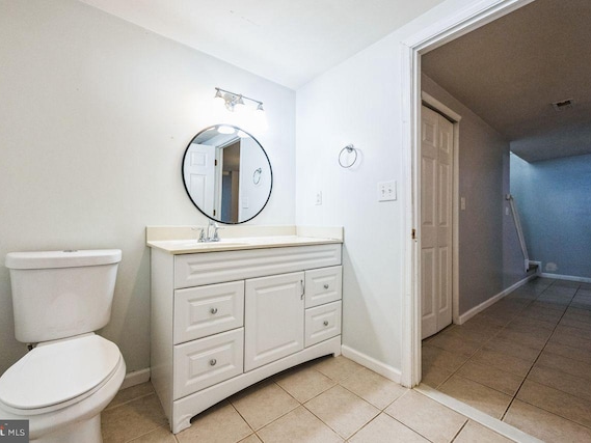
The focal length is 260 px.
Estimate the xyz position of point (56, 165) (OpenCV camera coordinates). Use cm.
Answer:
(-126, -29, 136)

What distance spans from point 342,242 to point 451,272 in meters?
1.29

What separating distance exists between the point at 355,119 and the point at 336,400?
1769 millimetres

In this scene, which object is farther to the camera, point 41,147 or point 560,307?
point 560,307

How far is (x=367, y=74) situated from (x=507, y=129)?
2617 mm

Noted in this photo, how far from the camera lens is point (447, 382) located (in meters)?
1.63

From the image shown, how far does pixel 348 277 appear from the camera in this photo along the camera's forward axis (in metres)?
1.92

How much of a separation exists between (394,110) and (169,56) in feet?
4.91

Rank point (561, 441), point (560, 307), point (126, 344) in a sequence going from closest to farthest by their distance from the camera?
point (561, 441) < point (126, 344) < point (560, 307)

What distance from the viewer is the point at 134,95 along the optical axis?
1.59 m

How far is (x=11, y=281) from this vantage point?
115 centimetres

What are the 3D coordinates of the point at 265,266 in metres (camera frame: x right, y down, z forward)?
(-0.18, 0.26, 1.54)

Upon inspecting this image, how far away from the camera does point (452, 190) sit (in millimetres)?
2522

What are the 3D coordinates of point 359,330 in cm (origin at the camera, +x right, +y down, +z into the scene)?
(44, 76, 183)

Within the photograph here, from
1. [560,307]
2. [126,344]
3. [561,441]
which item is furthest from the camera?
[560,307]

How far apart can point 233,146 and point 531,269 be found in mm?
5385

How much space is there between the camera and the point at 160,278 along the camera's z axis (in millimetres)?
1413

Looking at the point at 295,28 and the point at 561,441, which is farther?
the point at 295,28

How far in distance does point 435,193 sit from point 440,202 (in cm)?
13

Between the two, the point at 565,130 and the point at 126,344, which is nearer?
the point at 126,344

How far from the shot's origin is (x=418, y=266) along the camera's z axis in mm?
1604

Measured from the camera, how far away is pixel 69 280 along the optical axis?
3.97 ft

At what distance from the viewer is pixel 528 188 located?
198 inches
